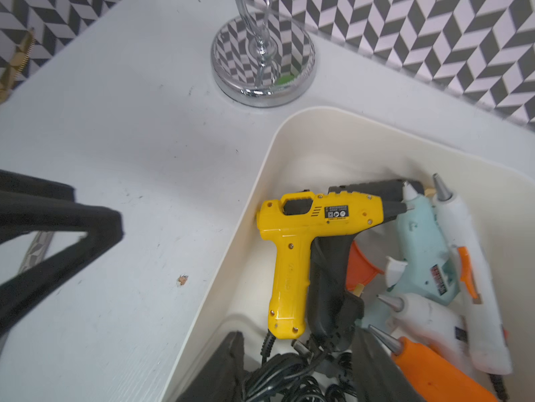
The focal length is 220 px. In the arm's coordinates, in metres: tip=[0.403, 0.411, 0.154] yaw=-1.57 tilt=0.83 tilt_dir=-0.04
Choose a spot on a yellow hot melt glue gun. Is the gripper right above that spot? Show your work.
Yellow hot melt glue gun: at (293, 243)
Spot straight below the gripper: (273, 317)
Gap right in the image ≈ 0.016 m
Gap up in the image ≈ 0.054 m
Image right, in the arm's axes = (cos(yaw), sin(yaw)) = (cos(-1.57), sin(-1.57)) = (0.001, -1.000)
Image up, in the arm's axes = (-sin(yaw), cos(yaw)) = (1.000, 0.001)
Move = gap right * image right + gap up * image up = 0.016 * (0.001, -1.000) + 0.054 * (1.000, 0.001) = (0.054, -0.016) m
Goal = tip + move = (0.403, 0.411) + (0.054, -0.016) = (0.457, 0.395) m
Length of the move = sqrt(0.054^2 + (-0.016)^2) = 0.056 m
Lined up (within 0.02 m)? 0.056 >= 0.02, so no
